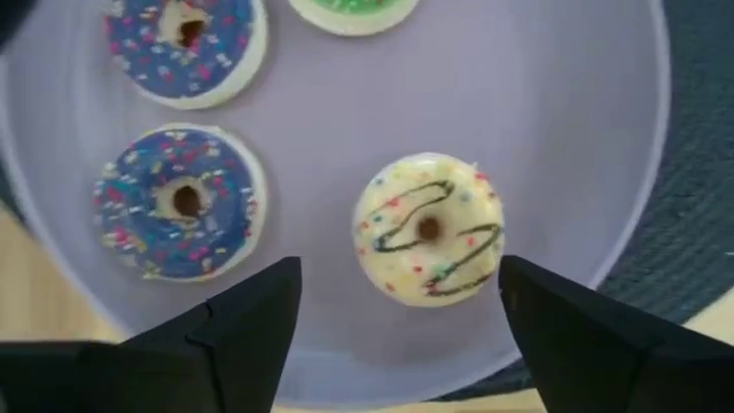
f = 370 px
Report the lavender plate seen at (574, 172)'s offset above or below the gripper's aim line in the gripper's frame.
2.6 centimeters up.
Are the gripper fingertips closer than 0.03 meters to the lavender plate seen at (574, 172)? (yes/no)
No.
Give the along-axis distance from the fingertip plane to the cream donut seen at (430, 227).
0.8 centimeters forward.
